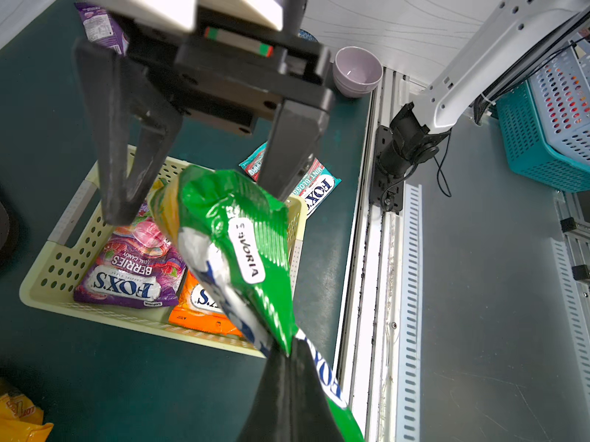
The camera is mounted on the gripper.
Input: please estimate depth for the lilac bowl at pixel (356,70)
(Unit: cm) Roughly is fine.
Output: From the lens, the lilac bowl at pixel (356,70) is about 58 centimeters away.
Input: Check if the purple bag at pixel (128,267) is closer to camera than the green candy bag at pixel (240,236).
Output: no
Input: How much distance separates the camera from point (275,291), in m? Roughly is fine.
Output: The camera is separated from point (275,291) by 0.09 meters.
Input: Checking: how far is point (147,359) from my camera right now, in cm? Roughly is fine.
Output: Measured from the camera, point (147,359) is 33 centimeters away.
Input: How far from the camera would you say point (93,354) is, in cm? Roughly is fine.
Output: The camera sees point (93,354) at a depth of 32 centimeters.
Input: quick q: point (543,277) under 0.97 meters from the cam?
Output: yes
